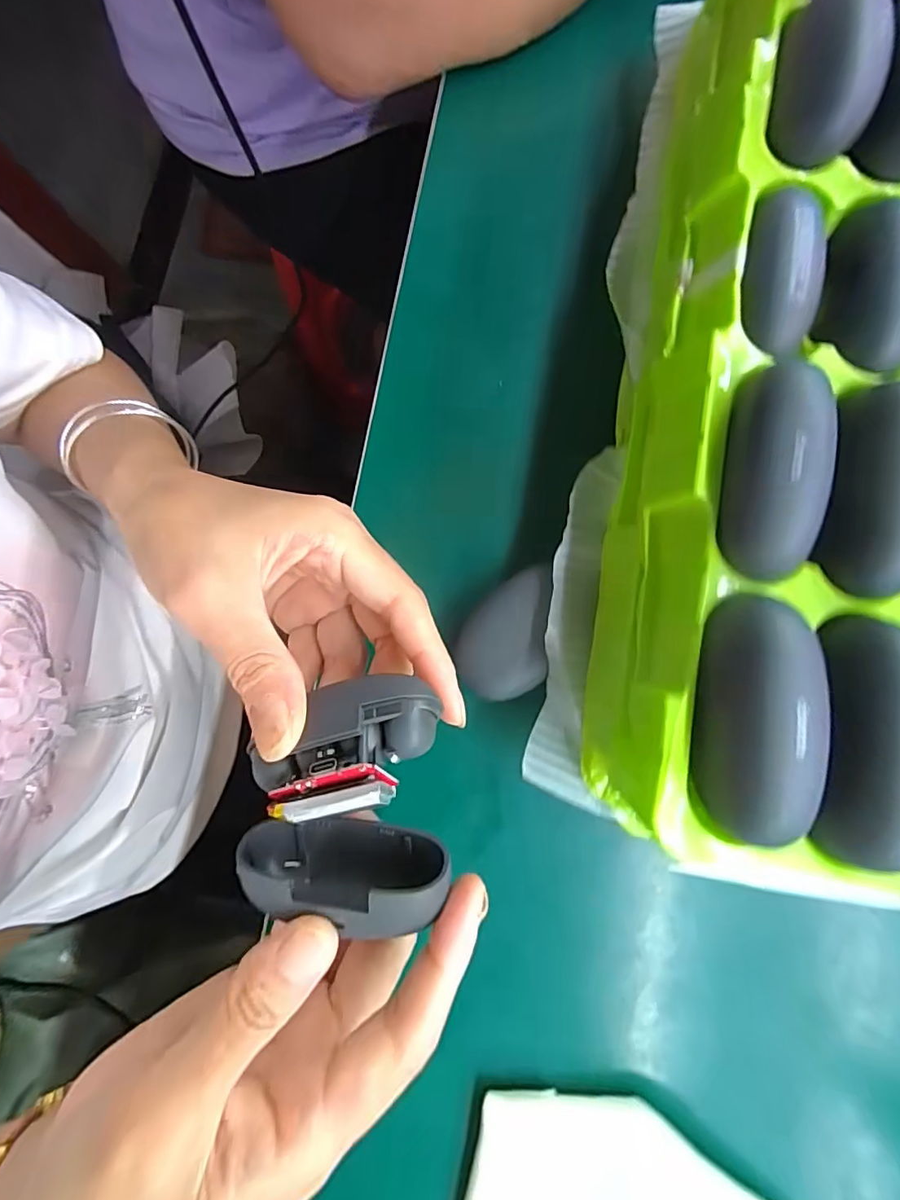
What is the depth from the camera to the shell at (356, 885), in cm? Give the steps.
Edges: (237, 877), (451, 877)
Actual span parallel to the image plane ~ 7.0 cm
Span in pixels = 451 - 237 = 214 px
Focal length ~ 500 px
Distance = focal length * actual span / span in pixels = 500 * 7.0 / 214 = 16.4 cm
